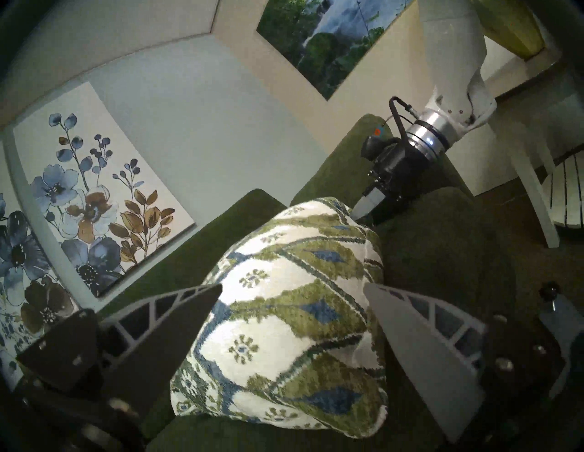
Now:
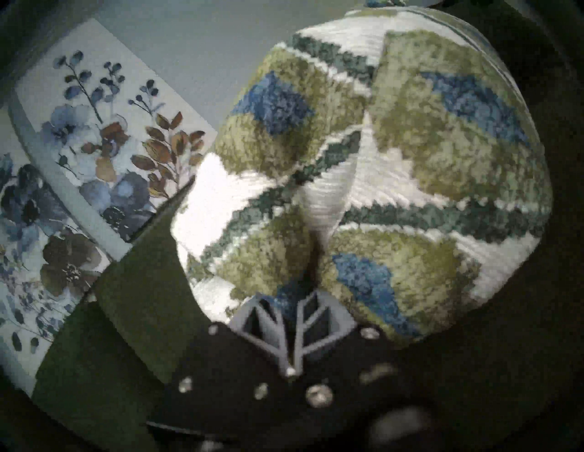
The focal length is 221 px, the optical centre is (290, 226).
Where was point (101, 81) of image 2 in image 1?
[91, 152]
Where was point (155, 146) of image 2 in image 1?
[131, 217]
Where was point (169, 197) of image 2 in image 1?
[137, 262]
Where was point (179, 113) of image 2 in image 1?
[155, 191]
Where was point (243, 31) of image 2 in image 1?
[218, 124]
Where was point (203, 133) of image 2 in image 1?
[173, 210]
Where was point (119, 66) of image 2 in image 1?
[108, 140]
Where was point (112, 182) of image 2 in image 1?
[90, 244]
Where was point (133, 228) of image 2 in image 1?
[103, 286]
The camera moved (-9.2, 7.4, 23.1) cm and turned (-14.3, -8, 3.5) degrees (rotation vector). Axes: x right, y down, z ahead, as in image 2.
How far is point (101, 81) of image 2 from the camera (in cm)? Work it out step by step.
Match in image 1: (91, 152)
Lens distortion: too large to triangulate
Depth by eye ≈ 80.9 cm
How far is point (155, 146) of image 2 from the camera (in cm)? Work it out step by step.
Match in image 1: (131, 217)
Lens distortion: too large to triangulate
Depth by eye ≈ 88.6 cm
